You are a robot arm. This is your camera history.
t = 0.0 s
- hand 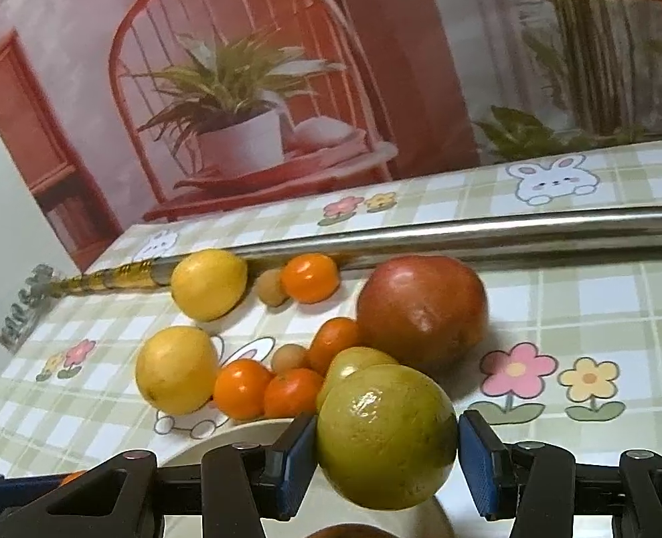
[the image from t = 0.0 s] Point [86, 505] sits 74mm from the camera.
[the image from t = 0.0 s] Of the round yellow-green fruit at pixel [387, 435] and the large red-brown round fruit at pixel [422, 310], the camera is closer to the round yellow-green fruit.
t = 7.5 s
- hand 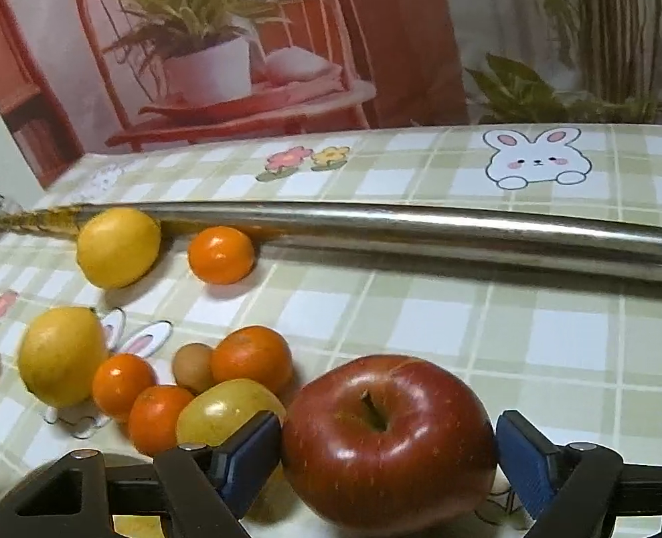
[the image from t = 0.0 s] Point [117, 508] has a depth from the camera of 69mm.
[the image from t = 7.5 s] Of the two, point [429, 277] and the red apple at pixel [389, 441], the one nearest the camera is the red apple at pixel [389, 441].
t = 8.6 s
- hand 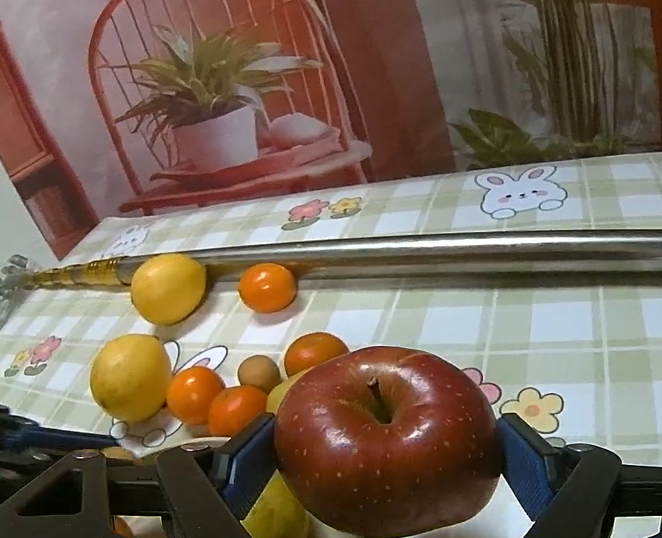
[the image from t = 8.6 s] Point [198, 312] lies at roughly 401mm from the camera.
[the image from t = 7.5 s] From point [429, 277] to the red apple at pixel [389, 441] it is 154mm.
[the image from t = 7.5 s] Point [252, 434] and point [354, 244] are 171mm apart.
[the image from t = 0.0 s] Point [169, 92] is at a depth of 714mm.
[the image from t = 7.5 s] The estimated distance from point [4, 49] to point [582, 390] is 965mm.
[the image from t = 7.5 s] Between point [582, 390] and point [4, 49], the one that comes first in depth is point [582, 390].
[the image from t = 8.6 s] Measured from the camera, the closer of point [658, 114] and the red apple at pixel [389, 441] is the red apple at pixel [389, 441].
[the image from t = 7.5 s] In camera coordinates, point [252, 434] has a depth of 119mm.
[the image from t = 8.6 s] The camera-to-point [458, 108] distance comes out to 612mm.
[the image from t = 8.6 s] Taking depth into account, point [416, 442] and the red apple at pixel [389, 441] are 6mm apart.
